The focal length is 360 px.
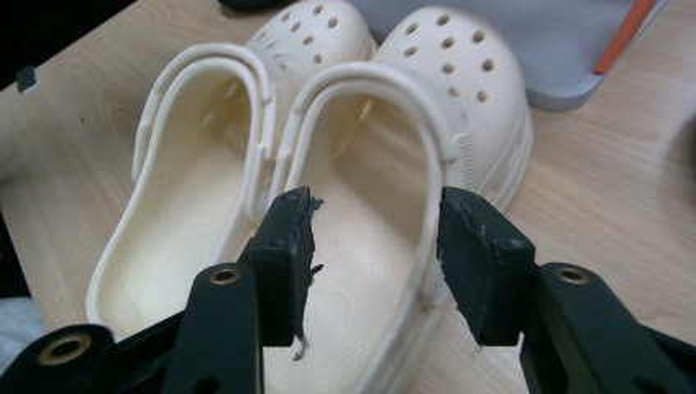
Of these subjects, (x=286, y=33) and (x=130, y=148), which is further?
(x=130, y=148)

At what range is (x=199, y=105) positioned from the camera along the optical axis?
0.213m

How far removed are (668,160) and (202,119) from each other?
0.277 m

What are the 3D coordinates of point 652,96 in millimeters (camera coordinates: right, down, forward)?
(196, -65, 227)

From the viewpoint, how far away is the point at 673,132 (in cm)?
21.2

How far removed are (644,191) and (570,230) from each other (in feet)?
0.159

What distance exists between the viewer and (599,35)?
0.249 meters

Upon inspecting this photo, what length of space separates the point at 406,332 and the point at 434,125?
8.3 centimetres

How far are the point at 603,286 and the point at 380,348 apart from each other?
0.091 meters

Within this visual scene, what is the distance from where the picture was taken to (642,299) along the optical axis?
17.2 centimetres

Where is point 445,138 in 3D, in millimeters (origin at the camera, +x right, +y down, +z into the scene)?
(36, -21, 130)

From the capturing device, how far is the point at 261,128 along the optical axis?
0.172 metres

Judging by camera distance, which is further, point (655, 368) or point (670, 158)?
point (670, 158)

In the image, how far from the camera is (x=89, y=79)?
0.385 m

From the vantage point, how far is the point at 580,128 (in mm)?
227

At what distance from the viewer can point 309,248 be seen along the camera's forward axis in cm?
8.9

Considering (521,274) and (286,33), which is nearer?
(521,274)

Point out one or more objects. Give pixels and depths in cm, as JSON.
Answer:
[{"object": "heel strap", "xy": [368, 73], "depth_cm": 13.7}]
